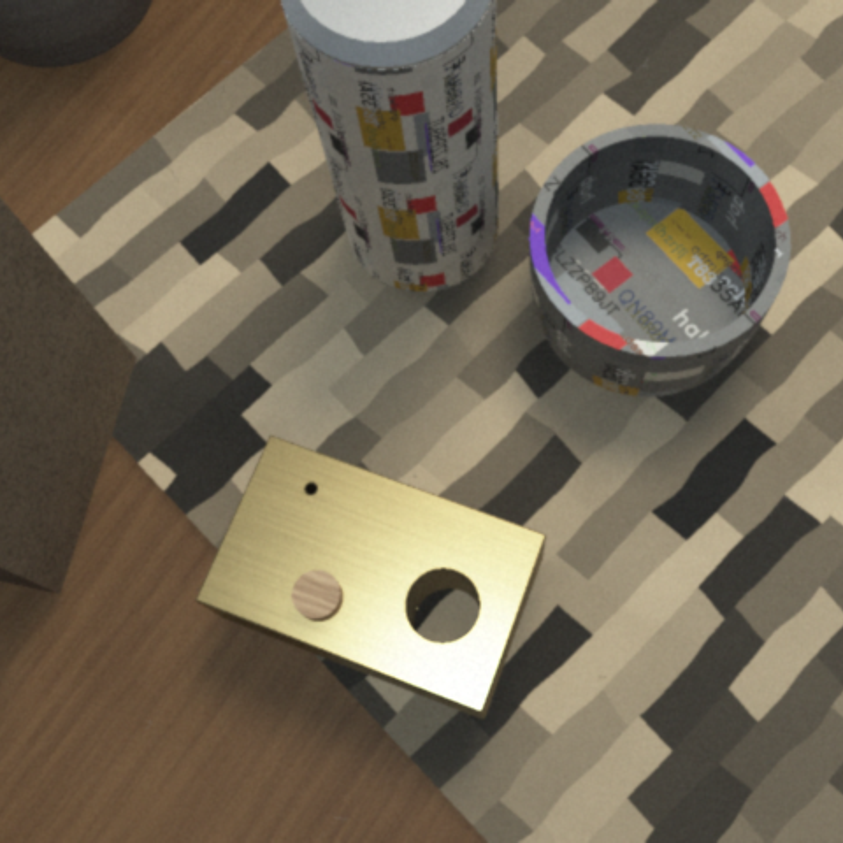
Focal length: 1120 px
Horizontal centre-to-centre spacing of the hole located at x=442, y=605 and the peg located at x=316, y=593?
3.5 cm
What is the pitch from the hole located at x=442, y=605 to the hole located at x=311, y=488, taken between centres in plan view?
5.3 cm
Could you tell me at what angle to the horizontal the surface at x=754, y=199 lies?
88°
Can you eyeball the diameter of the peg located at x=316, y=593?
1.4 cm
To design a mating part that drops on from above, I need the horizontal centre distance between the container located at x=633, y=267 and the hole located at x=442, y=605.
13.1 cm
